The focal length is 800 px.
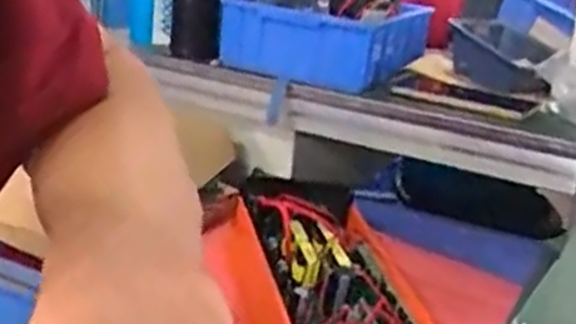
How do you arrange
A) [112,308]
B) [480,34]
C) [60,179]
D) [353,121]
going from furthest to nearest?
[480,34] > [353,121] > [60,179] > [112,308]

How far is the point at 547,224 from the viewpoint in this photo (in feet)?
2.829

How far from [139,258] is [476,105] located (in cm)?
73.9

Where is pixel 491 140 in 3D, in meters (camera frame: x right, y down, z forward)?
(0.225, -0.024, 0.882)

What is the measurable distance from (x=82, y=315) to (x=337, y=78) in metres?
0.739

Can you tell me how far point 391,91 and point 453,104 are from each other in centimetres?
7.4

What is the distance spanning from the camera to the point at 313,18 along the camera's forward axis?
2.996 feet

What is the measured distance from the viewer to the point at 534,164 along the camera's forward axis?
850 millimetres

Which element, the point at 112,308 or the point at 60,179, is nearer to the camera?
the point at 112,308

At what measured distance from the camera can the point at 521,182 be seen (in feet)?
2.843

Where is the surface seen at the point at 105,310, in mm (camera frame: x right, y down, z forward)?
(-47, 39, 208)

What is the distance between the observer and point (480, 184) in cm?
90.9

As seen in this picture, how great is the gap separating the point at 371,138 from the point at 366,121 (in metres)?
0.020

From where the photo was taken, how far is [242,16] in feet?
3.207

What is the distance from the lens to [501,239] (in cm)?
91.8

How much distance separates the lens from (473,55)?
1.038m

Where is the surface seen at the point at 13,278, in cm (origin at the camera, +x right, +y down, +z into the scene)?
(-25.1, 10.6, 72.7)

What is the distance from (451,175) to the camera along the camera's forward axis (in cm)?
93.9

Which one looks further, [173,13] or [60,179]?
[173,13]

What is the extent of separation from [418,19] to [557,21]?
0.190 metres

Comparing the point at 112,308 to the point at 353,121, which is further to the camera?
the point at 353,121

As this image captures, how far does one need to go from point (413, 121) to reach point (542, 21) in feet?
0.762

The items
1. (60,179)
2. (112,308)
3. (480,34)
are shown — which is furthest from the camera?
(480,34)
